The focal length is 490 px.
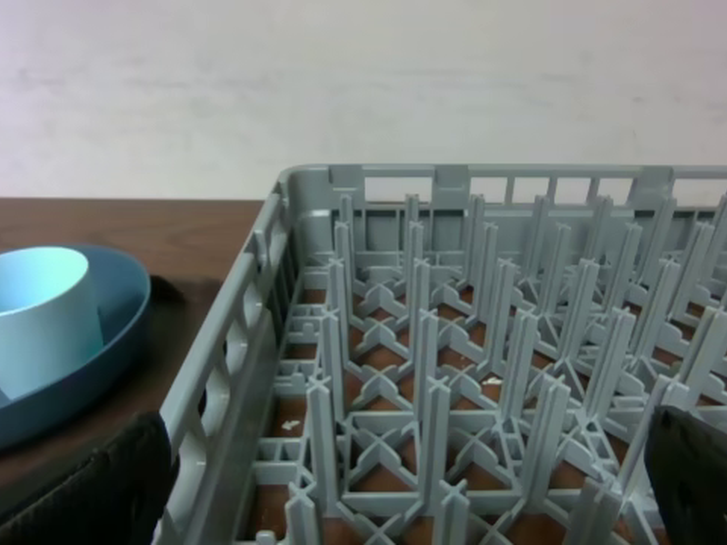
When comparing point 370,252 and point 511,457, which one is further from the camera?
point 370,252

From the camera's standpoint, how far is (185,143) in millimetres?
594

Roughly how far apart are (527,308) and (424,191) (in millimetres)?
249

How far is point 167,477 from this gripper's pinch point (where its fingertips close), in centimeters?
4.4

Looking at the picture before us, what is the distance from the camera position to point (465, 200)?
1.426 feet

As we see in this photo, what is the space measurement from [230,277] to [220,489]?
10.8 centimetres

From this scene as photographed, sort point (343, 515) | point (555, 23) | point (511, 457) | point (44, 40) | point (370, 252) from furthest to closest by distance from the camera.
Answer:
point (44, 40)
point (555, 23)
point (370, 252)
point (511, 457)
point (343, 515)

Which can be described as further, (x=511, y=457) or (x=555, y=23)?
(x=555, y=23)

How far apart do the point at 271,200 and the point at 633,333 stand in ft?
0.915

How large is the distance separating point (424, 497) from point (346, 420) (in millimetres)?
66

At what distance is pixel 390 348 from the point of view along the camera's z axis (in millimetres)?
357

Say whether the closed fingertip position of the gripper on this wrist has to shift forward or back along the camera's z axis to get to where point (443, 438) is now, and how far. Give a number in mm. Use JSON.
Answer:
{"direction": "forward", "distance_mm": 134}

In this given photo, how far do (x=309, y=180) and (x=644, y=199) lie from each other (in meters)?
0.295

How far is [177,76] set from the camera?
55.4cm

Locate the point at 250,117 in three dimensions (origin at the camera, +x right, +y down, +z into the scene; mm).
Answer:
(-128, -178, 571)

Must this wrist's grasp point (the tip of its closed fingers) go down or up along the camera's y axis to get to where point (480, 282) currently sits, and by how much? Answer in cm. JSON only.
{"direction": "up", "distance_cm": 2.6}

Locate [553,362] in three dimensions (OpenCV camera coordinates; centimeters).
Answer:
(13.7, 6.5, 34.5)

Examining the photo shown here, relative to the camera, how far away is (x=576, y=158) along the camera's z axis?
560 mm

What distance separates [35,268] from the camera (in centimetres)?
32.5

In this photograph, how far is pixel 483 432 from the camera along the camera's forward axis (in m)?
0.279

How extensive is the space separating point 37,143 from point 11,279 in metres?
0.367

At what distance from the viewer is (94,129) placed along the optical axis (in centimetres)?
59.4

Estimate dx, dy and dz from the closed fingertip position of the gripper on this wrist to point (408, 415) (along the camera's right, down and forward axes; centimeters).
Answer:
(2.0, 5.0, 19.5)

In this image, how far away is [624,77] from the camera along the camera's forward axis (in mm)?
512

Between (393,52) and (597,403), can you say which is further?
(393,52)

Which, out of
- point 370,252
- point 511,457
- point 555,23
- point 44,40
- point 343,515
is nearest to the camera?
point 343,515

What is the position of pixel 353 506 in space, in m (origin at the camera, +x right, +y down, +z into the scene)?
(-0.005, 0.117, 0.247)
